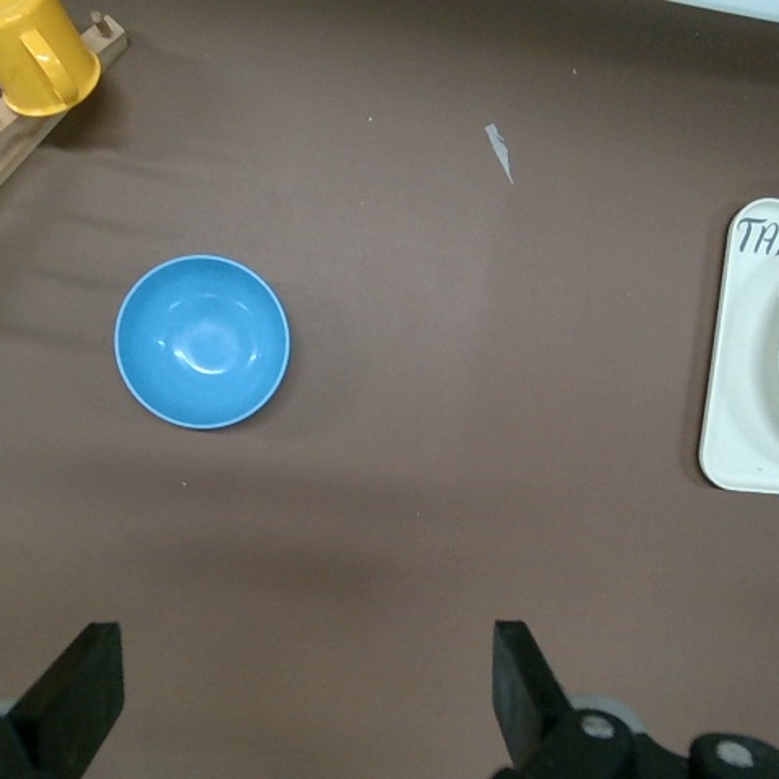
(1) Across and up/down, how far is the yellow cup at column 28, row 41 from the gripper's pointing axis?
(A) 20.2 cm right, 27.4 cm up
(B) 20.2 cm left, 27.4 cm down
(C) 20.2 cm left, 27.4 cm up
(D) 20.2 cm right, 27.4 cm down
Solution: C
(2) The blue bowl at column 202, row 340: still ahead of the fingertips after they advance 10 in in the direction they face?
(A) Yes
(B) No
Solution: A
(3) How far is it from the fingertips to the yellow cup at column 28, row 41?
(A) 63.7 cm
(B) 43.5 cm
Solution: B
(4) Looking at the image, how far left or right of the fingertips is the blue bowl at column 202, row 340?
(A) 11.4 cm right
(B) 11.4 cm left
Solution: B
